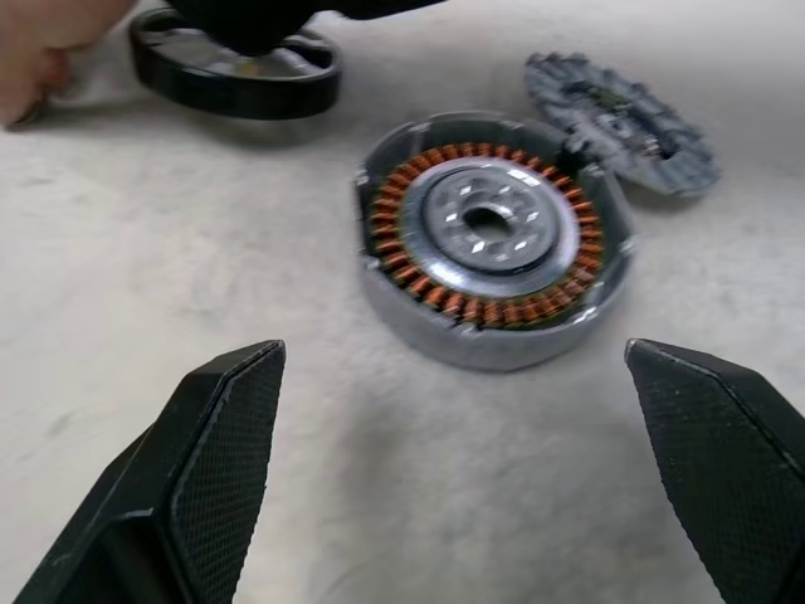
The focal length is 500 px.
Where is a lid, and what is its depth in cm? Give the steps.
Location: (620, 122)
Edges: (532, 56), (707, 189)
Apparent size = √((707 − 532)² + (189 − 56)²) = 220 px
True size ≈ 8.8 cm
Distance = focal length × true size ÷ apparent size = 500 × 8.8 ÷ 220 = 20.0 cm
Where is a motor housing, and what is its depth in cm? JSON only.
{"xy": [492, 256], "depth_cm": 15.0}
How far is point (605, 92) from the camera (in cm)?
21.7
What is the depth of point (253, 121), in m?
0.205
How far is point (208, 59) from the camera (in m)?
0.183
